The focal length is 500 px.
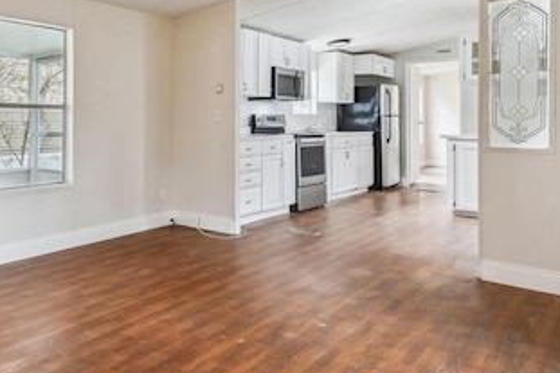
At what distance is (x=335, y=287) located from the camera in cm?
390

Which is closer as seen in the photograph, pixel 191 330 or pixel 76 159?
pixel 191 330

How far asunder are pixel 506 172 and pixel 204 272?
2.37 m

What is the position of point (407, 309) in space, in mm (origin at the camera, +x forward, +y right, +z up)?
(3589, 759, -752)

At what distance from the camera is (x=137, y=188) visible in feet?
17.0

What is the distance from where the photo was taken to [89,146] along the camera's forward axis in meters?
4.57

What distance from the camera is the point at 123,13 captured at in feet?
15.7

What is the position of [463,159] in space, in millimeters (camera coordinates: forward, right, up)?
(6791, 2153, 387)

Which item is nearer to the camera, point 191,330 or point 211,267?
point 191,330

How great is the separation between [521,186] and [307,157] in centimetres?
305

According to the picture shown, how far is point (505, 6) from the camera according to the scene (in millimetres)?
3989

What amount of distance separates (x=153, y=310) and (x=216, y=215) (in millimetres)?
2222

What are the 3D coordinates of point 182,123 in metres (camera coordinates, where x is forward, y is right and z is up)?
(5.46, -1.10, 0.71)

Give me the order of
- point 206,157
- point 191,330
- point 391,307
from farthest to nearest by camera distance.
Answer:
point 206,157 > point 391,307 > point 191,330

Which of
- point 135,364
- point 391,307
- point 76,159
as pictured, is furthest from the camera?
point 76,159

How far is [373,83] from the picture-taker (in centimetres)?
896

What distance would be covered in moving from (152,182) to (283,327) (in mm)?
2766

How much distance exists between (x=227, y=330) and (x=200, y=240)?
2070mm

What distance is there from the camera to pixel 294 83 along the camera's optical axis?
22.8ft

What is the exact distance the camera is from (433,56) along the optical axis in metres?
9.32

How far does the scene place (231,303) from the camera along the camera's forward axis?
11.3ft

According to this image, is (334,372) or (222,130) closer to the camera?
(334,372)

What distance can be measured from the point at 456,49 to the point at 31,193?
758 centimetres
